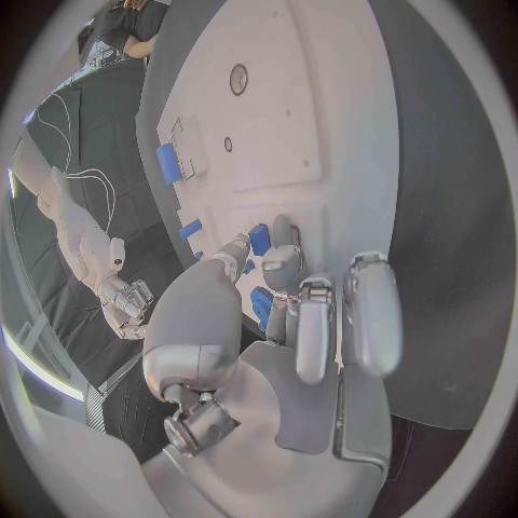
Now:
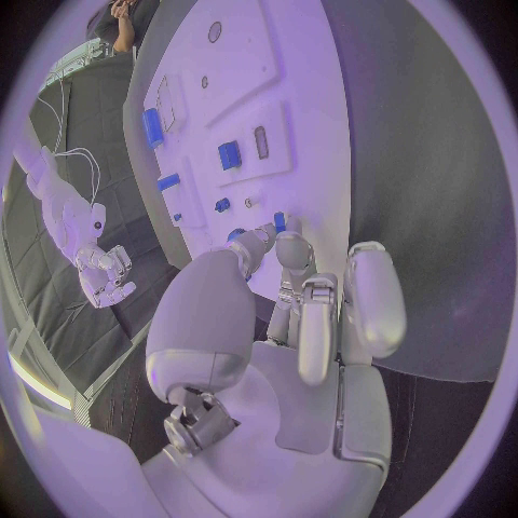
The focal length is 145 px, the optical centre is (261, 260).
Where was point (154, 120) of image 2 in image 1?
[171, 156]
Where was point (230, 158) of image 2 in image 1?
[260, 247]
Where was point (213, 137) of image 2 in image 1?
[238, 201]
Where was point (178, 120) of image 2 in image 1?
[198, 173]
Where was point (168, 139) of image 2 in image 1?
[188, 183]
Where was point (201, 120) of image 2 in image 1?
[224, 180]
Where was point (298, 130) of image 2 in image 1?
[336, 240]
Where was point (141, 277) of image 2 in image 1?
[158, 281]
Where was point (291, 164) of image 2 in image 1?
[324, 269]
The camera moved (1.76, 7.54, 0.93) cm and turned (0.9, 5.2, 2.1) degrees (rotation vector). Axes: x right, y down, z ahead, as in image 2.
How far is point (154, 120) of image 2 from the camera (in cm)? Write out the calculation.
Same point in image 1: (171, 156)
Lens distortion: too large to triangulate
Depth ≈ 18.5 cm
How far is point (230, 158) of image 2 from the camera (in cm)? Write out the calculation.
Same point in image 1: (260, 247)
Lens distortion: too large to triangulate
Depth ≈ 13.3 cm
